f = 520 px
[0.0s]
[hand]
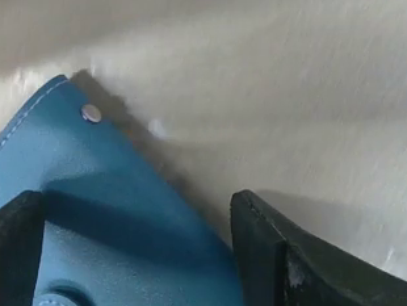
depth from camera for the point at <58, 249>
14.8cm
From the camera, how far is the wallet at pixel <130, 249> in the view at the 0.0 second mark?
14.6cm
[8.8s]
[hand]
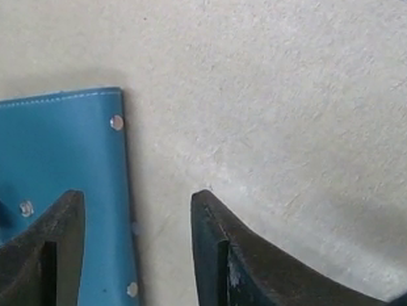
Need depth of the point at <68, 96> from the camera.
21.5cm
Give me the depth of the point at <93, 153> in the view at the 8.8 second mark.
21.4cm
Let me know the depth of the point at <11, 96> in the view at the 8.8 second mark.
25.8cm
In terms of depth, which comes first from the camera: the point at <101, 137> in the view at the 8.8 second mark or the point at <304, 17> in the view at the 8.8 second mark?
the point at <304, 17> in the view at the 8.8 second mark
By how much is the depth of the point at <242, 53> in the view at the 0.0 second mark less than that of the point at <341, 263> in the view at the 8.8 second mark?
4.4cm
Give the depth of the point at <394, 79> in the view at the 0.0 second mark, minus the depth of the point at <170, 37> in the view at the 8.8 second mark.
-6.9cm
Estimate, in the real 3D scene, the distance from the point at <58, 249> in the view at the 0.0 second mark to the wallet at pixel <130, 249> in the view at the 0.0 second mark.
2.2cm
